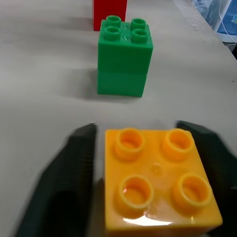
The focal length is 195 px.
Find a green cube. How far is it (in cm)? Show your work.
Position in the image: (125, 54)
Opposite edges: (98, 43), (152, 47)
Apparent size = √((152 - 98)² + (47 - 43)²) = 54 px
Real size ≈ 3.1 cm
Distance from the camera = focal length × real size / apparent size = 195 × 3.1 / 54 = 11.2 cm
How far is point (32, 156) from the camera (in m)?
0.095
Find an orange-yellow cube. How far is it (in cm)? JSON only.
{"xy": [160, 187], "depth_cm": 6.5}
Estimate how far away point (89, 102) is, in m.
0.128
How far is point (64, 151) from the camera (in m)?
0.076
